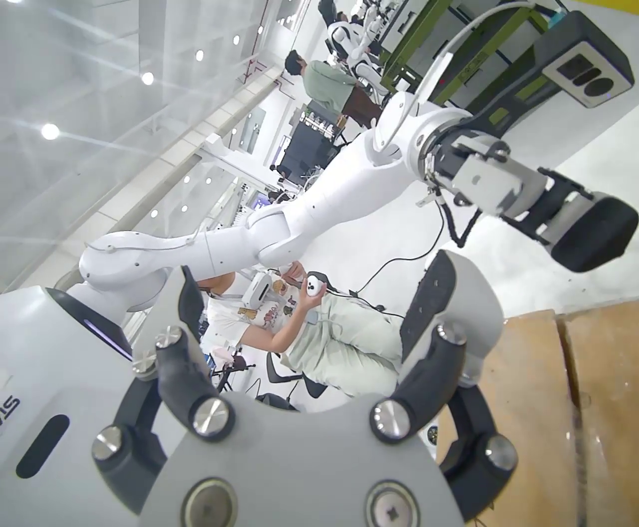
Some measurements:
Query: Give me the range from the camera to pixel (95, 110). Roughly is fine.
Result: 325 centimetres
Query: dist pixel (95, 110) to pixel (442, 417)? Roughly is fine.
Result: 503 centimetres
Query: Which is nearer in depth, pixel (111, 151) or pixel (76, 416)?
Result: Pixel (76, 416)
Query: From the camera, how far is pixel (442, 417)? Roughly is fine.
Result: 22 centimetres
Query: I want to know how far pixel (457, 345) is from the camera. Roughly is fine.
Result: 7 centimetres
Query: How far into the scene is pixel (426, 158), counting from the camera? Roughly is fine.
Result: 23 centimetres
Query: Pixel (111, 151) and pixel (426, 158): distance? Roughly is fine.
Result: 527 centimetres
Query: What depth would a depth sensor at the camera report for pixel (128, 177)? Roughly is fine.
Result: 436 centimetres
